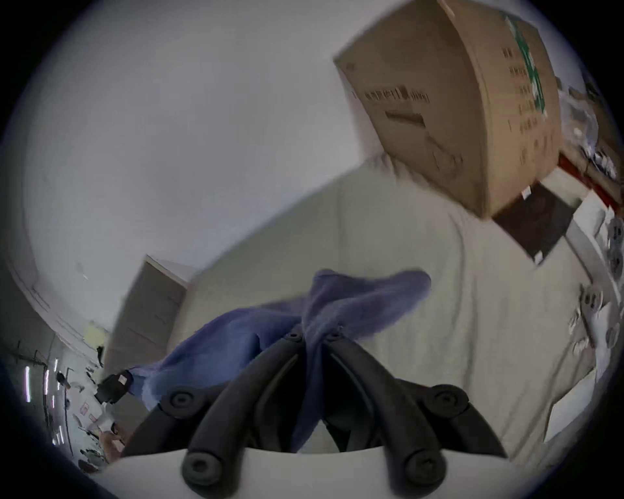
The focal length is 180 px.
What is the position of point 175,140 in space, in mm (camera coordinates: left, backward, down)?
(609, -574, -486)

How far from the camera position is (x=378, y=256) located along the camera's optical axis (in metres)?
0.426

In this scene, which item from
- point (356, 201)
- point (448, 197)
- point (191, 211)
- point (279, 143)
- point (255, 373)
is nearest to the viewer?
point (255, 373)

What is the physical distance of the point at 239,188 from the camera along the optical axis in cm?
79.6

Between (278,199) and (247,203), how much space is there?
0.155 m

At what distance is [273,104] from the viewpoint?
1.883 feet

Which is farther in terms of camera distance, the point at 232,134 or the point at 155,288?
the point at 155,288

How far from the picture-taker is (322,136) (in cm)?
69.2

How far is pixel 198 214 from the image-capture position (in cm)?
83.9

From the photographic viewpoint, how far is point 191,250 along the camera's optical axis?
98.1 centimetres

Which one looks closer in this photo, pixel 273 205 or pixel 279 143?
pixel 279 143

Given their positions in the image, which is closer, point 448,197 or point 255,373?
point 255,373

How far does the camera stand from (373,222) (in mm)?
506

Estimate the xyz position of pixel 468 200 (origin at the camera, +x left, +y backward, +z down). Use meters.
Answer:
(-0.386, -0.338, -0.121)

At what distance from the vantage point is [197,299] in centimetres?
87.3

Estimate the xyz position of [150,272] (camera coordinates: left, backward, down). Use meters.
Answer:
(1.067, -0.908, 0.147)

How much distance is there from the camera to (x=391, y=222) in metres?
0.467

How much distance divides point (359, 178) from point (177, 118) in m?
0.837

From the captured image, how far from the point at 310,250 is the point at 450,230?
0.403m

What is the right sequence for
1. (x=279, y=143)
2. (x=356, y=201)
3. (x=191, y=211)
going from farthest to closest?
1. (x=191, y=211)
2. (x=279, y=143)
3. (x=356, y=201)

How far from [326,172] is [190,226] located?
780 mm

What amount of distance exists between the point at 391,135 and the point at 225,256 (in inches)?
39.96

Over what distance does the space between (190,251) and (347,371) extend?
120.6 centimetres
